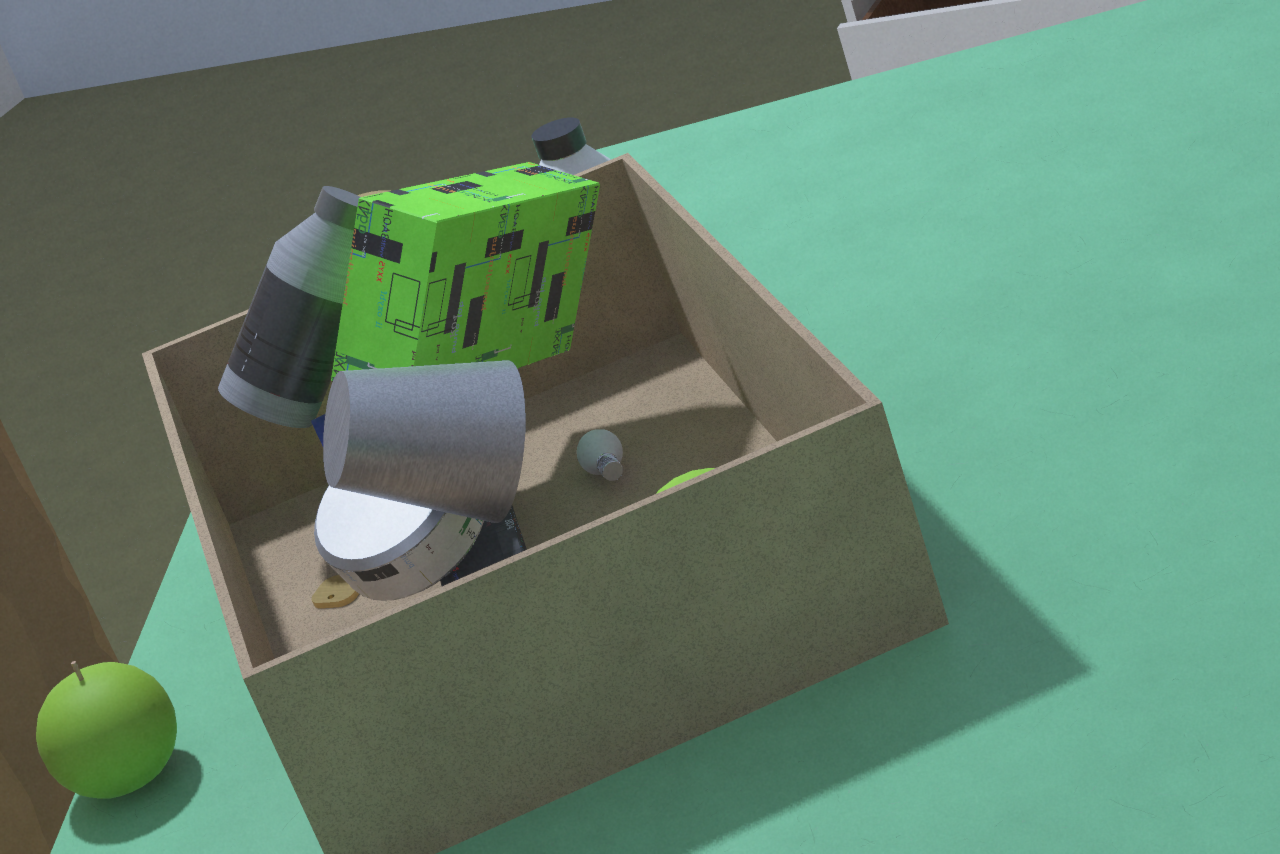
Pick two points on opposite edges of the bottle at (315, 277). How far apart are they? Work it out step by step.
Actual size ≈ 12.9 cm
Edges: (261, 417), (349, 192)
Size in the image = √((349 - 261)² + (417 - 192)²) = 242 px
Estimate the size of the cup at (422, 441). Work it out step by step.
Actual size ≈ 9.8 cm
Edges: (323, 441), (524, 441)
Size in the image = 524 - 323 = 201 px
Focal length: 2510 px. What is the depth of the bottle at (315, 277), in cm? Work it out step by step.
Depth = focal length × actual size / size in the image = 2510 × 12.9 / 242 = 133.8 cm
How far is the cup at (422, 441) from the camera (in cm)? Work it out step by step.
Depth = focal length × actual size / size in the image = 2510 × 9.8 / 201 = 122.4 cm
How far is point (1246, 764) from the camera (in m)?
1.00
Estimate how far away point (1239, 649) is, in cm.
107.0
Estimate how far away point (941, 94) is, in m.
1.71
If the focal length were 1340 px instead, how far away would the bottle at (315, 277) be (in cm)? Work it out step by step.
Depth = focal length × actual size / size in the image = 1340 × 12.9 / 242 = 71.4 cm
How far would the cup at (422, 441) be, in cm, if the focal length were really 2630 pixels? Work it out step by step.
Depth = focal length × actual size / size in the image = 2630 × 9.8 / 201 = 128.2 cm
